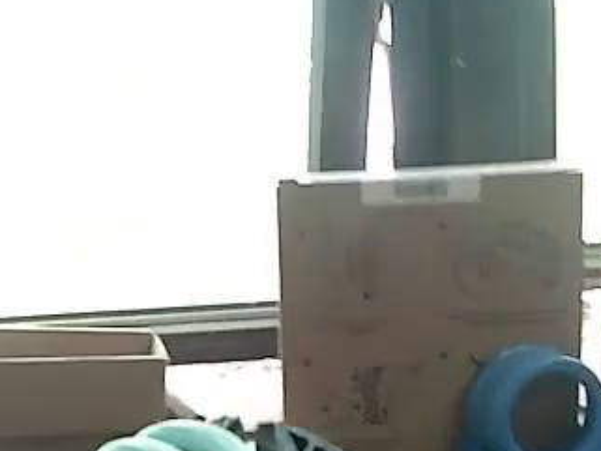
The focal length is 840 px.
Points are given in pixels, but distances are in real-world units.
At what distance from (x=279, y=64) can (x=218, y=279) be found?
0.27 meters

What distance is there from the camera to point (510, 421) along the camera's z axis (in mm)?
529

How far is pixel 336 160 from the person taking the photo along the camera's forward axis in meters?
1.04

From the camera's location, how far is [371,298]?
572 mm

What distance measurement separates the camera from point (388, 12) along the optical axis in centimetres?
101.3

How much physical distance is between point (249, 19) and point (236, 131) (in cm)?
13.5

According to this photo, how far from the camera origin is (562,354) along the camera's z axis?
21.83 inches

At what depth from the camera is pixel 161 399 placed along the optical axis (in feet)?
1.55

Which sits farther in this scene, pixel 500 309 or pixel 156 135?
pixel 156 135

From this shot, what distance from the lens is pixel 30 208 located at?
3.217 ft

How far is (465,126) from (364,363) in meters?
0.48

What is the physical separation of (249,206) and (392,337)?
495 mm

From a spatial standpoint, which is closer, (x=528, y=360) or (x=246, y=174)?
(x=528, y=360)

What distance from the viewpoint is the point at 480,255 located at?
0.58 metres

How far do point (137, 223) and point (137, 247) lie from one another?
2.9 centimetres

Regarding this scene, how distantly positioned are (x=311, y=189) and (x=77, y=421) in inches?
8.64

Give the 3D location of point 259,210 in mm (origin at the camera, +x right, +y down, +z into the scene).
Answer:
(-50, -18, 1042)

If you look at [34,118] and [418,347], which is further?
[34,118]

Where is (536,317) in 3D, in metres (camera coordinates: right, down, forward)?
(0.164, 0.064, 0.581)

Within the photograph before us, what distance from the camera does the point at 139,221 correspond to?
1.01 m

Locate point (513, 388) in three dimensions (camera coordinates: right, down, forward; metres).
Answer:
(0.138, 0.105, 0.534)
